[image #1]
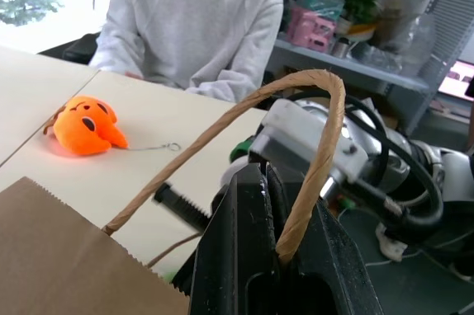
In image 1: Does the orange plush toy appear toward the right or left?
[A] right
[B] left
B
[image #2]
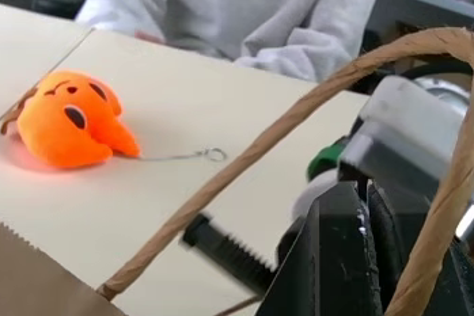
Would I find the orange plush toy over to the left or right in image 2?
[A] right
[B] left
B
